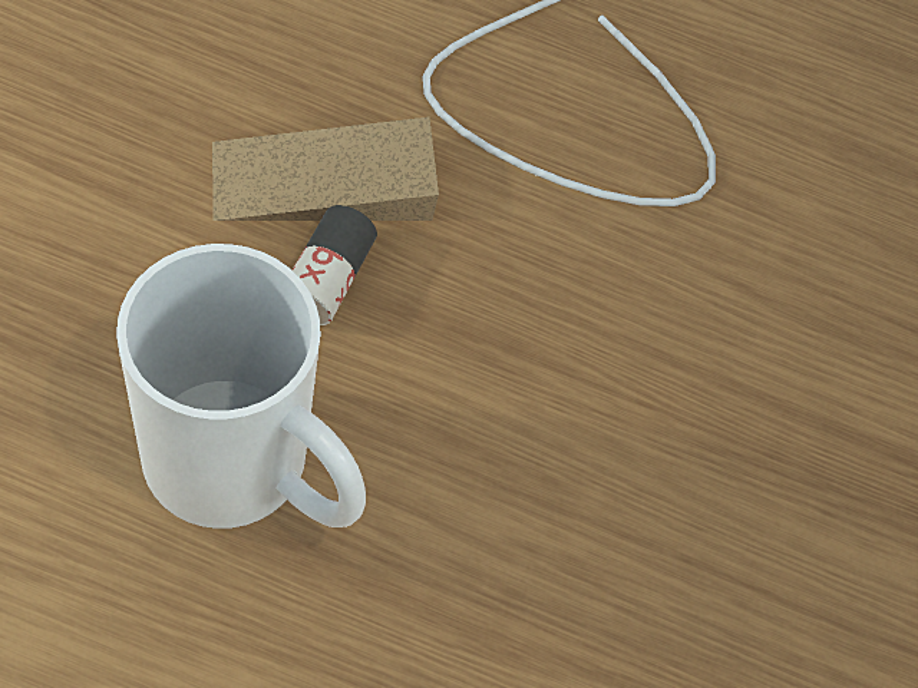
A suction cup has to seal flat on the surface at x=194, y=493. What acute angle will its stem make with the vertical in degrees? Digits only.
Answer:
90
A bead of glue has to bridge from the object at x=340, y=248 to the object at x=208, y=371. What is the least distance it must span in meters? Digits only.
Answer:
0.037
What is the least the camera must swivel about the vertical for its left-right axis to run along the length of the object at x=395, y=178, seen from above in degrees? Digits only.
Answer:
6
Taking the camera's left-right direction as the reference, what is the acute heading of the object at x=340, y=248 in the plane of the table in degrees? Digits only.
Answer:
68
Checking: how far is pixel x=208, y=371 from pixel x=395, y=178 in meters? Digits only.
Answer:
0.130
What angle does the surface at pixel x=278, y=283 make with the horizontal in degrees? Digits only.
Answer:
90
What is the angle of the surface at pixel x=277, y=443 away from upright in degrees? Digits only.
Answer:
0
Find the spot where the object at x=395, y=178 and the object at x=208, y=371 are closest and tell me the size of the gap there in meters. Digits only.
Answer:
0.082
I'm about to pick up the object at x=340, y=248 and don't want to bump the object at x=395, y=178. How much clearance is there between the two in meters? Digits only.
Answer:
0.005
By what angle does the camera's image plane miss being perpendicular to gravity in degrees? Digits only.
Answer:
29
